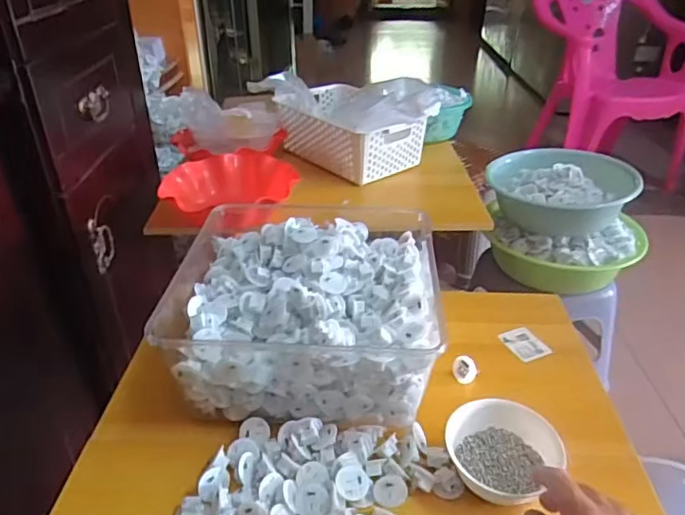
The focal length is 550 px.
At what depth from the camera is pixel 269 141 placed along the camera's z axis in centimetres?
106.7

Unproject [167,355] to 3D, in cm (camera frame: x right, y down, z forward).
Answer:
(-18.7, 10.5, 59.2)

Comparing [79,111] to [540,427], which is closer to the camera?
[540,427]

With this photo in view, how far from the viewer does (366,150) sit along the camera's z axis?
3.263 ft

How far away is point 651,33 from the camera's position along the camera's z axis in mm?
2333

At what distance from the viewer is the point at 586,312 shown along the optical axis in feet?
3.895

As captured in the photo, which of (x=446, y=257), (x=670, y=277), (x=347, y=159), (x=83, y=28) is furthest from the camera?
(x=670, y=277)

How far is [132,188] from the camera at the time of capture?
36.53 inches

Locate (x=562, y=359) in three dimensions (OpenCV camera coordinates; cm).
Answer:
(28.2, 13.1, 71.1)

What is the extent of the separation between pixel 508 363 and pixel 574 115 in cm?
147.5

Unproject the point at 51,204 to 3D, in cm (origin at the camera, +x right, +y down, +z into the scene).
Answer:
(-38.5, -7.1, 73.4)

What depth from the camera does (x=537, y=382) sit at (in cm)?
70.3

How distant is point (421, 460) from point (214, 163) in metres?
0.638

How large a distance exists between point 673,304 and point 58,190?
1929mm

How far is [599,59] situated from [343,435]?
1.957 metres

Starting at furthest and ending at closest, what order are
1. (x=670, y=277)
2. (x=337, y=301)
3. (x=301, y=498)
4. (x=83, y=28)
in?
1. (x=670, y=277)
2. (x=83, y=28)
3. (x=337, y=301)
4. (x=301, y=498)

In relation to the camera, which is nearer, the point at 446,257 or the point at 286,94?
the point at 286,94

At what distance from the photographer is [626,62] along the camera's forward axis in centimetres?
248.2

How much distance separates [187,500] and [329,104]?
2.864 ft

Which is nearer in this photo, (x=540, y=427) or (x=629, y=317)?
(x=540, y=427)

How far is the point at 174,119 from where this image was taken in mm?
1275

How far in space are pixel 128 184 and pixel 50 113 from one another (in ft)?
0.720

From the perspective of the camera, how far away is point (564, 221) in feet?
3.613
